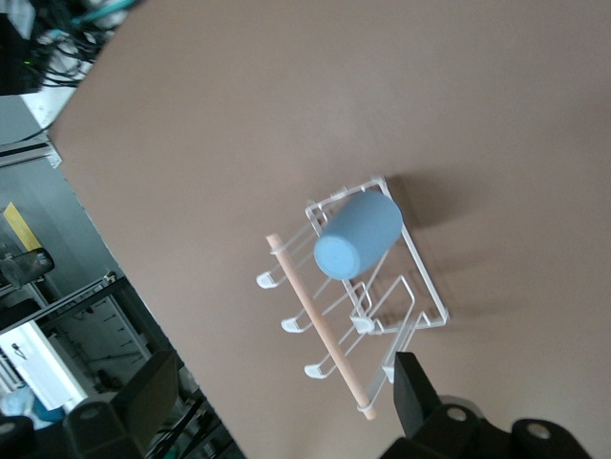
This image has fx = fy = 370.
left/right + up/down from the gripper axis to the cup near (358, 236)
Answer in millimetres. Right 60 millimetres; up 41 millimetres
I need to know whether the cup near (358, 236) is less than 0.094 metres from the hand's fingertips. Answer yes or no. No
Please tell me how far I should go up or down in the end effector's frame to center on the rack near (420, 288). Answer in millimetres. Down 49 millimetres
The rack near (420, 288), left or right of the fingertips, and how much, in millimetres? Right 171 millimetres
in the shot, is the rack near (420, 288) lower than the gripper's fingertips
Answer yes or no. No
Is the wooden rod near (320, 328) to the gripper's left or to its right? Right
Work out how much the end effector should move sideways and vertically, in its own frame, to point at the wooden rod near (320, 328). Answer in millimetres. Right 23 millimetres; down 65 millimetres
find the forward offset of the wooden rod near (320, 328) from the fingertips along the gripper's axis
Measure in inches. 9.6 inches
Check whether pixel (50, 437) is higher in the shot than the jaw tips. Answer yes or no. No
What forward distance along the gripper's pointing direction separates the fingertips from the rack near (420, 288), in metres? 0.367 metres
